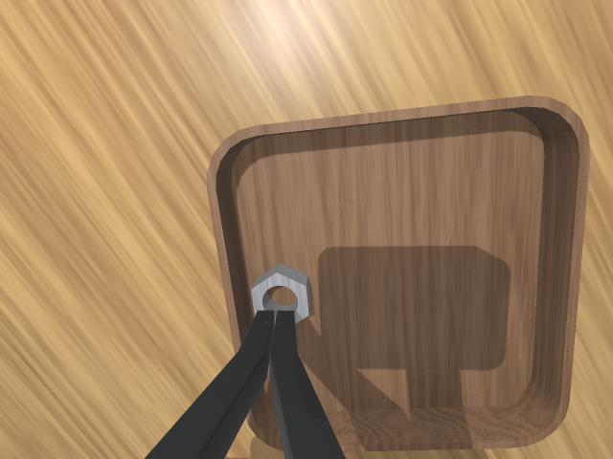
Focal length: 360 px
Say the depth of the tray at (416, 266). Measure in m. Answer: 0.129
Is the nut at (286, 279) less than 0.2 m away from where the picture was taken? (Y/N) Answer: Y.
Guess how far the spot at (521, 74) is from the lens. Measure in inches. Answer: 4.5
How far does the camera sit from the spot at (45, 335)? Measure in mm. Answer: 151
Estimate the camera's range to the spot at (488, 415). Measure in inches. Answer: 5.4
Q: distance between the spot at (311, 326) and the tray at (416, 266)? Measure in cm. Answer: 4.5
